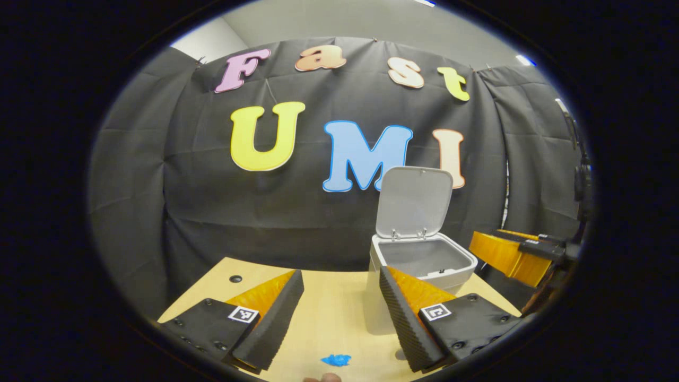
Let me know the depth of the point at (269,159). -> 628 mm
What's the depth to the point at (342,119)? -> 627 mm
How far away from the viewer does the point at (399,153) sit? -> 639 mm
